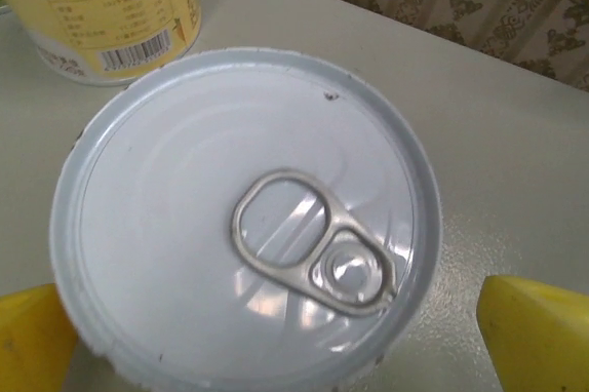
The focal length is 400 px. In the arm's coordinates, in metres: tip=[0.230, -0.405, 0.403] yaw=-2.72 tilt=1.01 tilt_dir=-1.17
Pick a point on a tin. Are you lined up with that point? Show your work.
Tin: at (295, 214)
Going straight down, the gripper lands at: (278, 299)
Offset right in the picture ≈ 0.004 m
Offset up in the picture ≈ 0.018 m
Picture right, in the arm's axes = (cos(yaw), sin(yaw)) = (cos(-2.72), sin(-2.72)) = (-0.912, -0.409)
Picture up, in the arm's axes = (-sin(yaw), cos(yaw)) = (0.409, -0.912)
Move = offset right × picture right + offset up × picture up = 0.004 × (-0.912, -0.409) + 0.018 × (0.409, -0.912) = (0.004, -0.018) m
Target = tip + move = (0.230, -0.405) + (0.004, -0.018) = (0.234, -0.423) m
Distance to move = √(0.004² + (-0.018)²) = 0.018 m
Lined up (within 0.02 m)? 0.018 < 0.02, so yes
